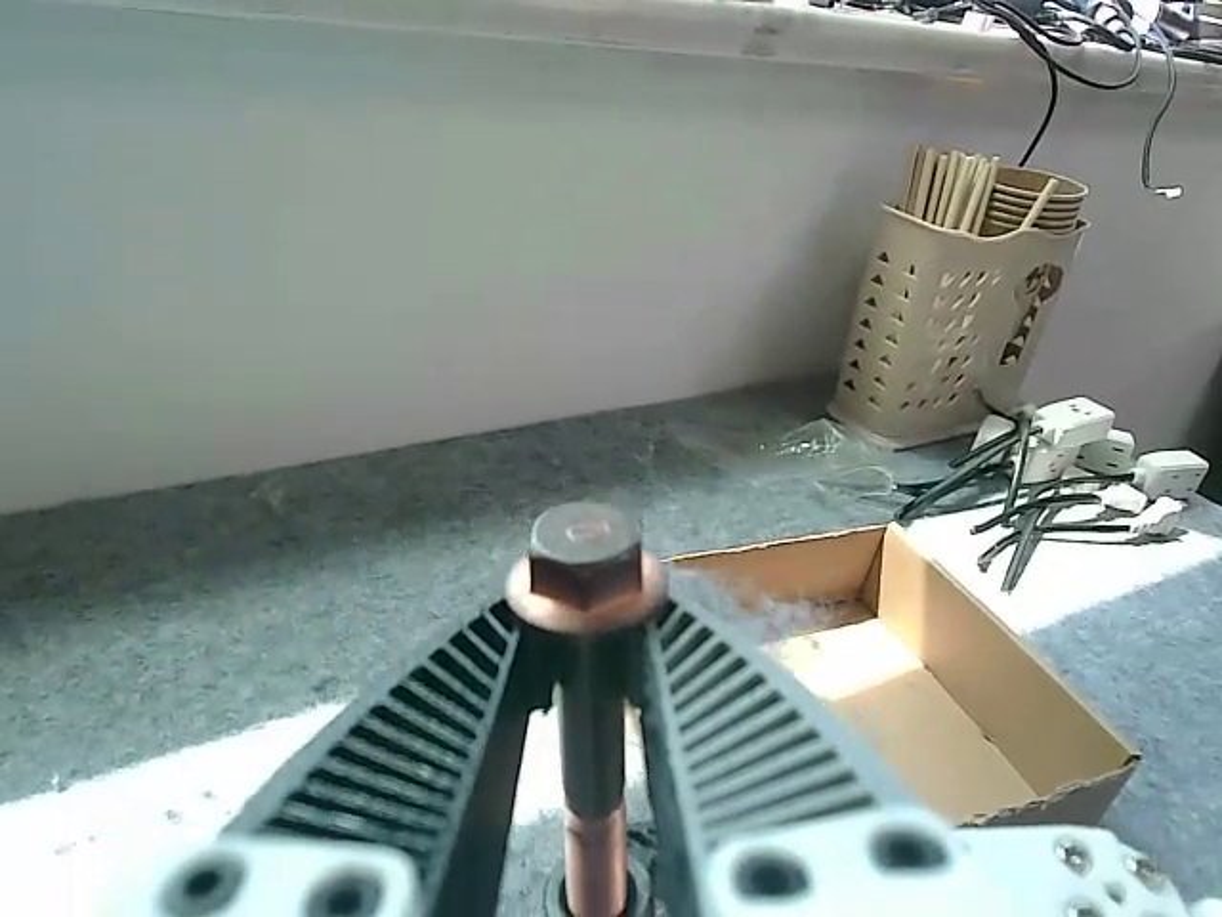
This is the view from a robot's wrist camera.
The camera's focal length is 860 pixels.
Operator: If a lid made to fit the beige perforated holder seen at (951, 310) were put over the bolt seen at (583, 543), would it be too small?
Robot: No.
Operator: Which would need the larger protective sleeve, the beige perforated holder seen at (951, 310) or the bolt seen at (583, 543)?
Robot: The beige perforated holder.
